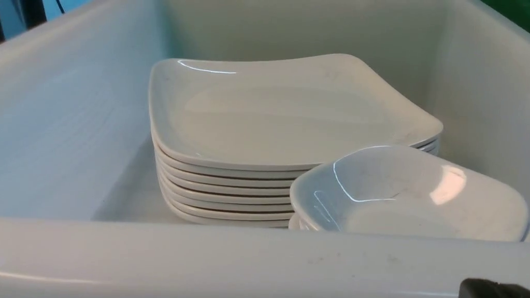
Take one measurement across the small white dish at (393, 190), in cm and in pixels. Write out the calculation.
Actual span ≈ 13.6 cm
Opposite edges: (292, 184), (523, 198)
Span in pixels = √((523 − 292)² + (198 − 184)²) = 231 px
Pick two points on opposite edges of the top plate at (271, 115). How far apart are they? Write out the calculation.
Actual span ≈ 24.4 cm
Opposite edges: (151, 117), (421, 109)
Span in pixels = √((421 − 151)² + (117 − 109)²) = 270 px
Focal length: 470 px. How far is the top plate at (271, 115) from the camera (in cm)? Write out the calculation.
Distance = focal length × actual span / span in pixels = 470 × 24.4 / 270 = 42.5 cm
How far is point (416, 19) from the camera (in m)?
0.571
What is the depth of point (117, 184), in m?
0.433
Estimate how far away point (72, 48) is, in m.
0.357
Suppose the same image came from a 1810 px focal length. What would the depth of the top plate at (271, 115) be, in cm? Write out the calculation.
Distance = focal length × actual span / span in pixels = 1810 × 24.4 / 270 = 163.6 cm
